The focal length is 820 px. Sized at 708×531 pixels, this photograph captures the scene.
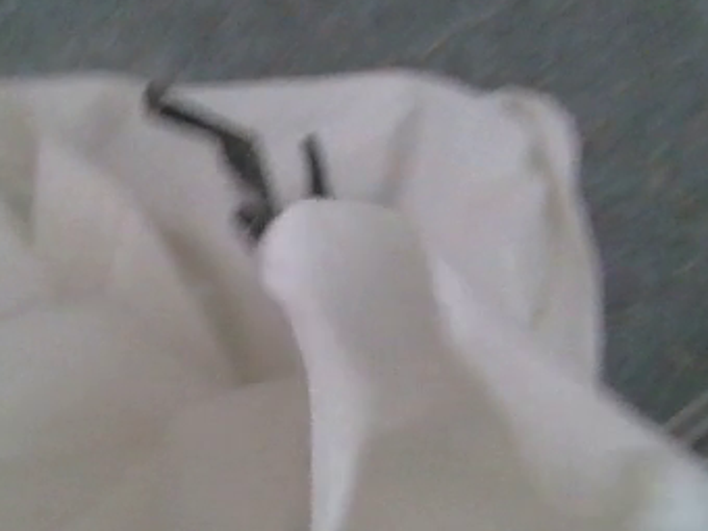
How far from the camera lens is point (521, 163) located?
0.38 metres

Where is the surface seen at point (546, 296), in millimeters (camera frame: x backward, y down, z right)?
(-373, 14, 86)

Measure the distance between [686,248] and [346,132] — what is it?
270 mm

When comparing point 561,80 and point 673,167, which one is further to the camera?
point 673,167

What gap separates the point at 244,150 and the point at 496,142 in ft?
0.41

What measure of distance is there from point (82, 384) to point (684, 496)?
0.548 ft

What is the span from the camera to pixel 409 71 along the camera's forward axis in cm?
37.0

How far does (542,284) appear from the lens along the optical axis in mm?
372

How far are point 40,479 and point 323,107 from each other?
18.0 cm

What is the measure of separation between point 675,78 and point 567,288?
204mm

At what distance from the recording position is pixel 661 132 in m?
0.50

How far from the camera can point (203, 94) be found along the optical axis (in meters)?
0.30

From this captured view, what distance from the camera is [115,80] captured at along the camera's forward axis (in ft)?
0.92

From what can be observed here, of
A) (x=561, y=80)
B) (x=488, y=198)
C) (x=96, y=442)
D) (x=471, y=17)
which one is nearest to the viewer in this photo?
(x=96, y=442)

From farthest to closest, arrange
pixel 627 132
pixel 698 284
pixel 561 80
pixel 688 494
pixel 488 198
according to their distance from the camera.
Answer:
1. pixel 698 284
2. pixel 627 132
3. pixel 561 80
4. pixel 488 198
5. pixel 688 494

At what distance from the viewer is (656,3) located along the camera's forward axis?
0.50m

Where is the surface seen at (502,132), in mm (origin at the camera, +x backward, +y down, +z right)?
(-377, -60, 67)

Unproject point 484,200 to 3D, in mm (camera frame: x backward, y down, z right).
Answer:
(-359, -28, 56)

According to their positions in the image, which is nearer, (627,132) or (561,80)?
(561,80)

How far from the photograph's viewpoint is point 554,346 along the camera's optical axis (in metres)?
0.37

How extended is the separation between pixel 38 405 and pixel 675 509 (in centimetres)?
17.2

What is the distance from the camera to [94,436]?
0.24 m
